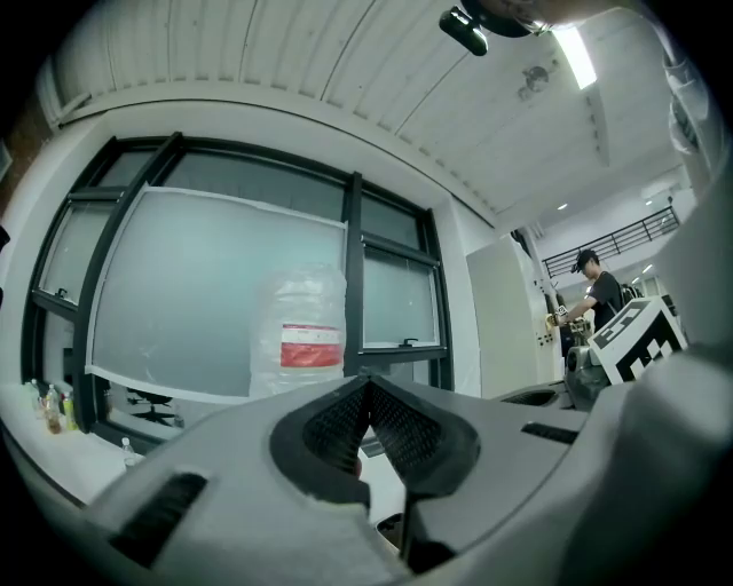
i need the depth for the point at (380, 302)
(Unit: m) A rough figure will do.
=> Approximately 1.23 m.
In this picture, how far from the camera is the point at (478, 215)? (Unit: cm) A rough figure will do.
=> Somewhere near 193 cm.
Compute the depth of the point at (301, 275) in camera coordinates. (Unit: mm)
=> It's about 393 mm away.
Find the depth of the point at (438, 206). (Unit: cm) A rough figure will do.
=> It's 172 cm away.
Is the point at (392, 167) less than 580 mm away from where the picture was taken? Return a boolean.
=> False
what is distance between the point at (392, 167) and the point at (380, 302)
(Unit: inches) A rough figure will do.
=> Estimated: 47 in.
